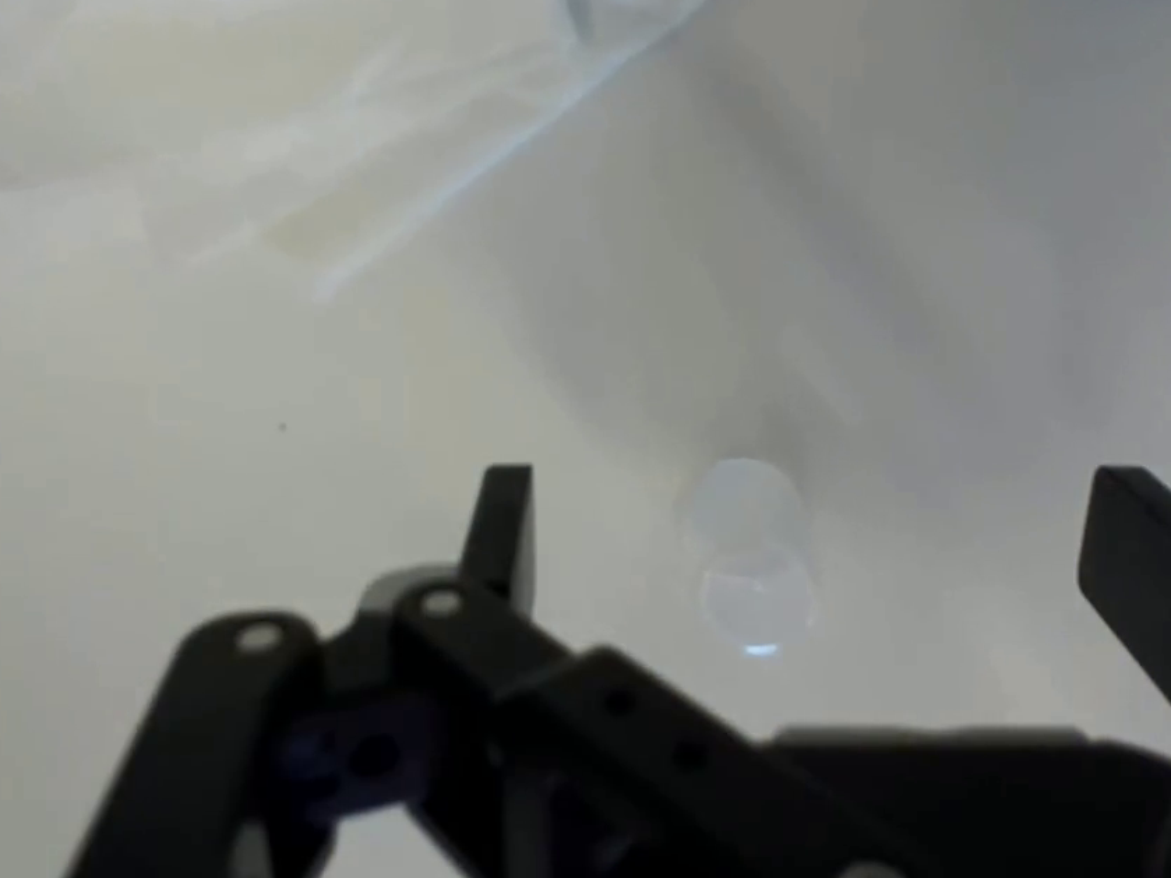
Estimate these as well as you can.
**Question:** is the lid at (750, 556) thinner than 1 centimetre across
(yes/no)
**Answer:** no

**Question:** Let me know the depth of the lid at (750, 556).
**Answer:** 199 millimetres

